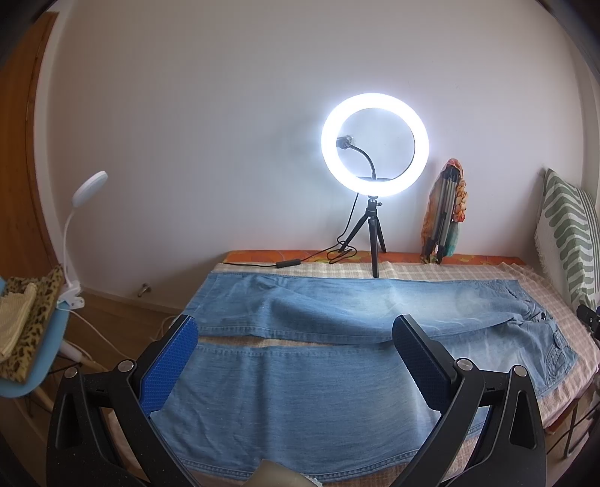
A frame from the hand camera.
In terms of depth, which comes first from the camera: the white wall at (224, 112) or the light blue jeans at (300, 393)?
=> Looking at the white wall at (224, 112) and the light blue jeans at (300, 393), the camera sits closer to the light blue jeans.
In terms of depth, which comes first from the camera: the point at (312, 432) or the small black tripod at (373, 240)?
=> Looking at the point at (312, 432) and the small black tripod at (373, 240), the camera sits closer to the point at (312, 432).
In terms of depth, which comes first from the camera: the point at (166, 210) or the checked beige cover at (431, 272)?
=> Looking at the point at (166, 210) and the checked beige cover at (431, 272), the camera sits closer to the checked beige cover at (431, 272).
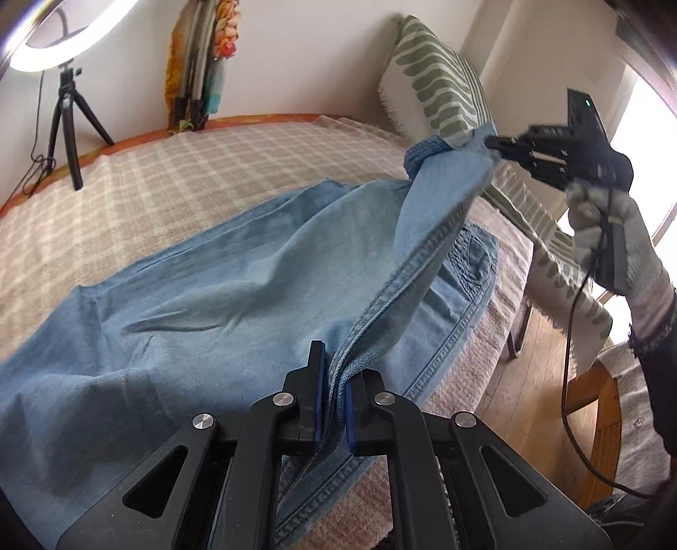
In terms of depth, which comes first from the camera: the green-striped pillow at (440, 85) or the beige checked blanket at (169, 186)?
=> Looking at the green-striped pillow at (440, 85) and the beige checked blanket at (169, 186), the camera sits closer to the beige checked blanket.
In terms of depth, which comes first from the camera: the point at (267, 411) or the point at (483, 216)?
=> Looking at the point at (267, 411) and the point at (483, 216), the camera sits closer to the point at (267, 411).
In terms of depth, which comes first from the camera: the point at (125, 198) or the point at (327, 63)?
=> Looking at the point at (125, 198) and the point at (327, 63), the camera sits closer to the point at (125, 198).
